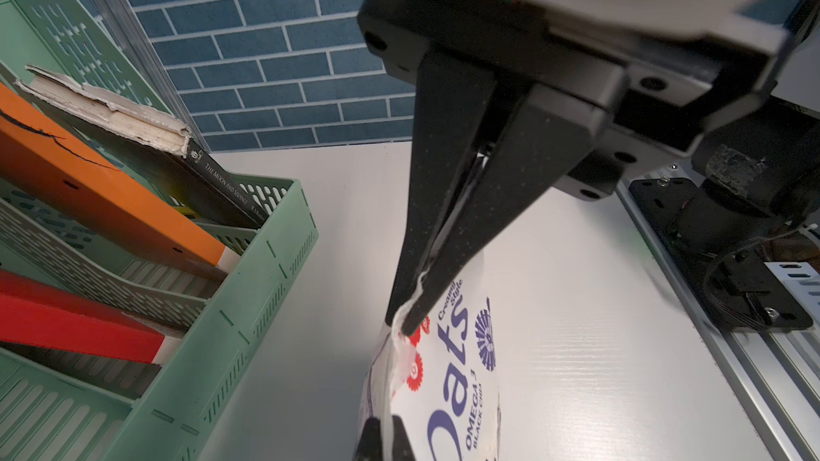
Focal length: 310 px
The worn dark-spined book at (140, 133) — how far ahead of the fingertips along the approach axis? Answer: Approximately 0.167 metres.
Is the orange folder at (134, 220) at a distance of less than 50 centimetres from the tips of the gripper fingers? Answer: yes
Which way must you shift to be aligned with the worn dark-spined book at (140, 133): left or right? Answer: Left, judging by the image.
